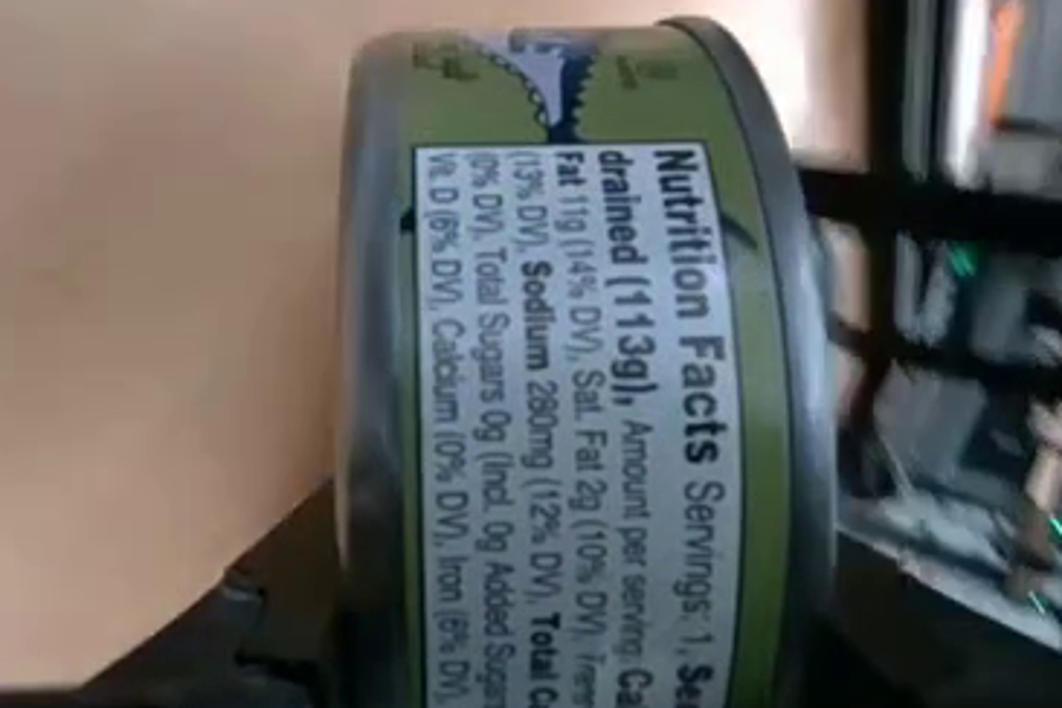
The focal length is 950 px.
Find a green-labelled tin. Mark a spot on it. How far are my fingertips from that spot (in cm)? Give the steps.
Where the fingertips would meet: at (518, 504), depth: about 10.9 cm
Green-labelled tin: at (584, 416), depth: about 7.0 cm
Ahead = object depth - fingertip depth = 7.0 - 10.9 = -3.9 cm
Right of the fingertips: about 0.1 cm
Down from the fingertips: about -1.3 cm
Distance = sqrt(ahead^2 + right^2 + down^2) = sqrt((-3.9)^2 + 0.1^2 + (-1.3)^2) = 4.1 cm
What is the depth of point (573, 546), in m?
0.070
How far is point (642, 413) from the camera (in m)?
0.070
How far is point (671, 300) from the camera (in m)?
0.073
